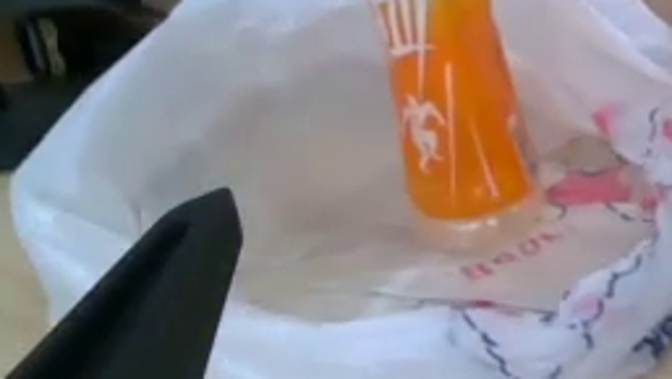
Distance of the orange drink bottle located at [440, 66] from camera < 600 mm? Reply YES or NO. YES
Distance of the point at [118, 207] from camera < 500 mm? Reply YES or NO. YES
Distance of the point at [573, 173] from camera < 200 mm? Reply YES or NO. NO
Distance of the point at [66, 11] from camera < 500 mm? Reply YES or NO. NO
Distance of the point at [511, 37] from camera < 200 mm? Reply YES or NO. NO
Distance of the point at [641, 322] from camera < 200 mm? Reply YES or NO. NO
